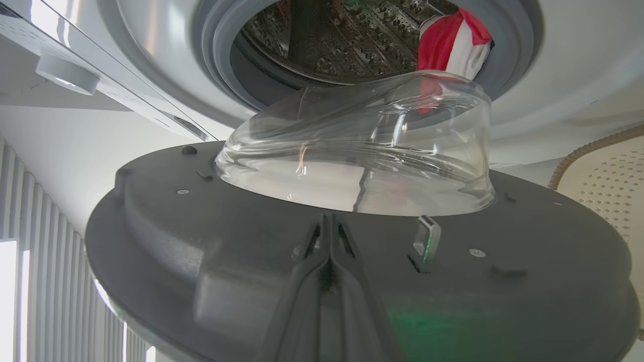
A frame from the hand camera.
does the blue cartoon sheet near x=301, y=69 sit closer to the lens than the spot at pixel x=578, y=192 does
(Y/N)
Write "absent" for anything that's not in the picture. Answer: absent
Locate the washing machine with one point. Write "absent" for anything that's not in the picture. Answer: x=554, y=101
